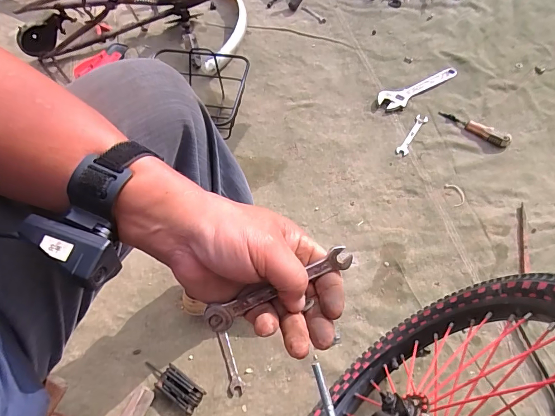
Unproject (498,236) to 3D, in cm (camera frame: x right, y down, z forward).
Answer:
(47.9, 6.1, 76.9)

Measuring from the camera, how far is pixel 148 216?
0.845 feet

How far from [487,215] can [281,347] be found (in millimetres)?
539

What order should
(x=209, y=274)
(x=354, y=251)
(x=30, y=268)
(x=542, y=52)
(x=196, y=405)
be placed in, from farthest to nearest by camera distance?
(x=542, y=52)
(x=354, y=251)
(x=196, y=405)
(x=30, y=268)
(x=209, y=274)

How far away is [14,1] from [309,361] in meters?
1.595

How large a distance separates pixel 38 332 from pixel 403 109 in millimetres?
904

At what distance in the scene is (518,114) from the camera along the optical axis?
3.005 ft

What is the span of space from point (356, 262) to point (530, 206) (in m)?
0.422

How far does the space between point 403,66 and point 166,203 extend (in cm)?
94.8

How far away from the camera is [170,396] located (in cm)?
62.5

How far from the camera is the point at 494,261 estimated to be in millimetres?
739

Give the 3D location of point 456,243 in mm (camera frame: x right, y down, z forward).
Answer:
(388, 78, 767)

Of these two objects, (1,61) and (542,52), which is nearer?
(1,61)

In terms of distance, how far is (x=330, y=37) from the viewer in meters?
1.082

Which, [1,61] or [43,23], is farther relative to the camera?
[43,23]

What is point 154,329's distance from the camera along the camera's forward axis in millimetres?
703

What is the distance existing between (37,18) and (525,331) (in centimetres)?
150.5

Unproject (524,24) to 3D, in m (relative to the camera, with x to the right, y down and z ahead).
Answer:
(0.745, -0.553, 1.068)

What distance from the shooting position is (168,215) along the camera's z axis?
0.254 m

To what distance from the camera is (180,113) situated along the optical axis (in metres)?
0.352

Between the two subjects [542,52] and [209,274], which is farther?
[542,52]

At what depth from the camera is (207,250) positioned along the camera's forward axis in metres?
0.240

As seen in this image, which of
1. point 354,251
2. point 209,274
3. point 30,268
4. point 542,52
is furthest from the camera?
point 542,52
